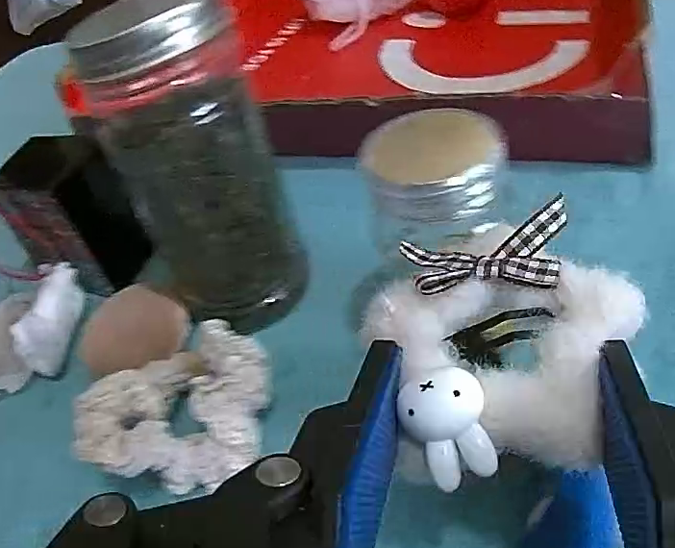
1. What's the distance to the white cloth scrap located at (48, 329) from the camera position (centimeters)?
23.8 cm
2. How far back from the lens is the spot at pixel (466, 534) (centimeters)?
15.8 cm
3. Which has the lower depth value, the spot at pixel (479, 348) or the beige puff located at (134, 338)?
the spot at pixel (479, 348)
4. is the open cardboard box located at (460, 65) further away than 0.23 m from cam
yes
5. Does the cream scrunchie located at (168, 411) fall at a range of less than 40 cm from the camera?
yes
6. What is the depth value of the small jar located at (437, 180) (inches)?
5.9 in
